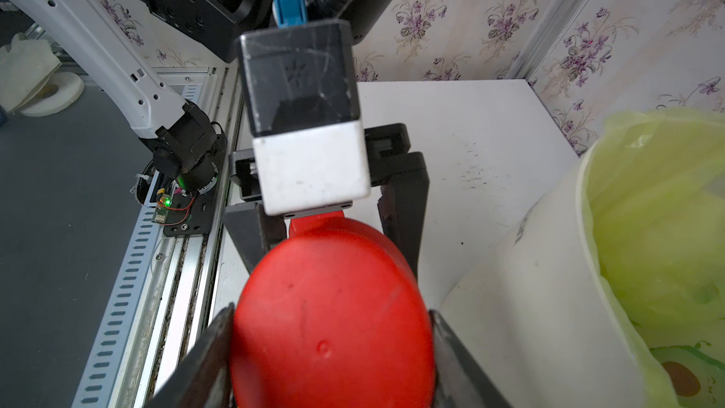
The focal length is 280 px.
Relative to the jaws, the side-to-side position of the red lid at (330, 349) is 0.1 centimeters left.
